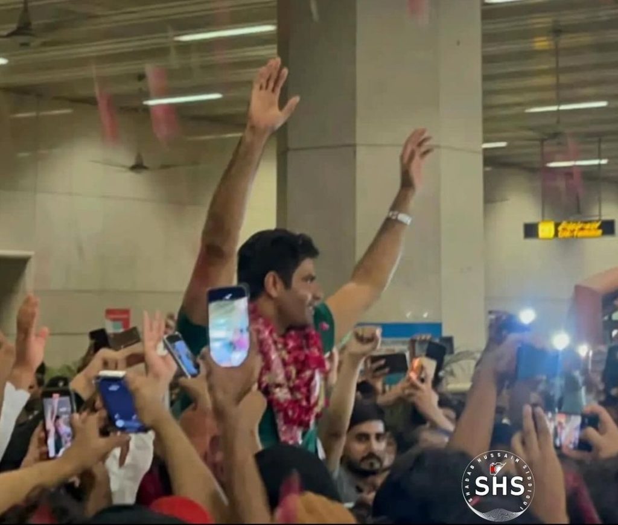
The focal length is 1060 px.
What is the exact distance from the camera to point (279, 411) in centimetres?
223

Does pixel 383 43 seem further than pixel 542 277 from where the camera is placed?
No

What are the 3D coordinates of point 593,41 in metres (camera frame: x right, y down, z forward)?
(2.58, -2.00, 9.65)

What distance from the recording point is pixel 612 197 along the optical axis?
17.1 m

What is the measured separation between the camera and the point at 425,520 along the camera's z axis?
4.67ft

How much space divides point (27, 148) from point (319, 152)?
7552 mm

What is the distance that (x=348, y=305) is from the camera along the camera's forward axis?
268 centimetres

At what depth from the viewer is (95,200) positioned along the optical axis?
12828mm

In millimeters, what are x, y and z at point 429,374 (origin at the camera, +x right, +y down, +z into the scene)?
(351, 326, 3098)

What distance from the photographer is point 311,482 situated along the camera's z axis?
1.54m

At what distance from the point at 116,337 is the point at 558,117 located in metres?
10.5

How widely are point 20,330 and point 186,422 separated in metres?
0.77

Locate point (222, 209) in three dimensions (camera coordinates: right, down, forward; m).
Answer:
(-0.18, -0.11, 2.17)

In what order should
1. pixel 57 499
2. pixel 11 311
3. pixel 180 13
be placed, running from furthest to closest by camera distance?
pixel 11 311 > pixel 180 13 > pixel 57 499

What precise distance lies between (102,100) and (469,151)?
26.1ft

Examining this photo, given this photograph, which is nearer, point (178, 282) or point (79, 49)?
point (79, 49)

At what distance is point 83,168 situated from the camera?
12711 mm

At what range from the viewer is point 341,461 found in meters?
3.04

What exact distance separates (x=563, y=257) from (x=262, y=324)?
14.9 metres

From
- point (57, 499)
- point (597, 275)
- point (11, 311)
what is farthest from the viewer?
point (11, 311)

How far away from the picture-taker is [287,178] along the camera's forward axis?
5.51 m

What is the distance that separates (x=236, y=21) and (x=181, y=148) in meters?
4.65

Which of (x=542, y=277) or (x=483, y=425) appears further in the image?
(x=542, y=277)
